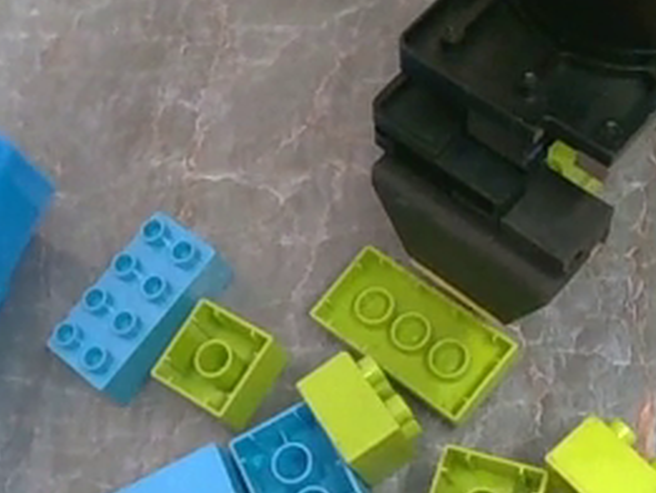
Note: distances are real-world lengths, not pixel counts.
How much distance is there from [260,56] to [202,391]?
0.148 meters

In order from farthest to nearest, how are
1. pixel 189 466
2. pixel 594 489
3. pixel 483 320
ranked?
pixel 483 320
pixel 189 466
pixel 594 489

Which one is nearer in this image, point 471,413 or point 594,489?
point 594,489

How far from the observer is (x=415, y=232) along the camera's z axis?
278 mm

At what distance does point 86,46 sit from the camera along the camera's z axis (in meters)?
0.440

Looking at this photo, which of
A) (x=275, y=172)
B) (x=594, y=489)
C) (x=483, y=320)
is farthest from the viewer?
(x=275, y=172)

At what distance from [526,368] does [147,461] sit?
0.134 meters

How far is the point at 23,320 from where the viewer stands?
0.382 metres

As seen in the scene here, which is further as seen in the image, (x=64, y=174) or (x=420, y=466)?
(x=64, y=174)

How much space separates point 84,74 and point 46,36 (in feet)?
0.108

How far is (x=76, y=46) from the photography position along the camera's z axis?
441 millimetres

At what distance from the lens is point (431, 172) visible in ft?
0.852

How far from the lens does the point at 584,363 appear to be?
316 mm

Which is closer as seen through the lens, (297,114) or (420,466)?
(420,466)

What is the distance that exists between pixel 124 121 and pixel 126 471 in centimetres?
15.0

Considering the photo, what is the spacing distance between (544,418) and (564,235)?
86 millimetres

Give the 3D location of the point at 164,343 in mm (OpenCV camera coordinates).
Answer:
(-59, 35, 353)

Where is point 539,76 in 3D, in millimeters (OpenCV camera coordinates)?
(49, -39, 239)

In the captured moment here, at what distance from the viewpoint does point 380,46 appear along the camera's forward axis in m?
0.395

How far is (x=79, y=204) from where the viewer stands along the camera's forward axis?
0.400 metres

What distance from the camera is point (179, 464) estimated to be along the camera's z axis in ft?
0.991

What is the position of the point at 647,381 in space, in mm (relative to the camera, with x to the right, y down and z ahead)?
(99, 42, 308)

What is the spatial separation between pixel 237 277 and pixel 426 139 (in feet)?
0.424
